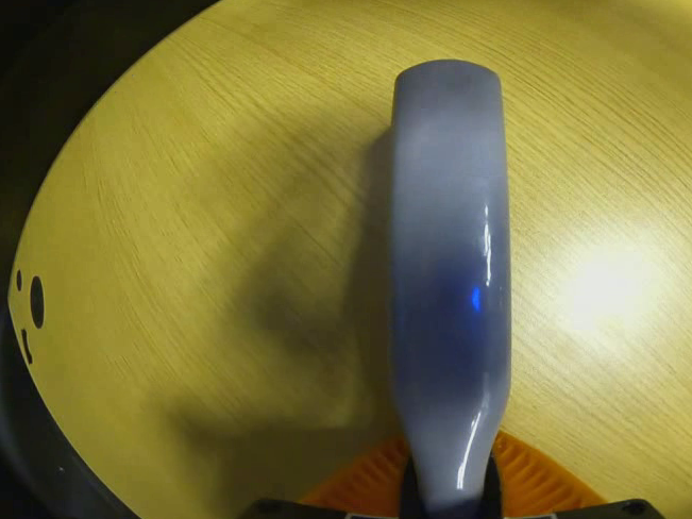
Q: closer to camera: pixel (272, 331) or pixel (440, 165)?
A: pixel (440, 165)
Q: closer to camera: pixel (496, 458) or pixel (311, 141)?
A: pixel (496, 458)
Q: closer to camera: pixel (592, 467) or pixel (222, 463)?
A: pixel (592, 467)
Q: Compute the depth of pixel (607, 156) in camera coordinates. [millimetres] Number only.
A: 111
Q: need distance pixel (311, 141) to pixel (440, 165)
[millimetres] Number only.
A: 85
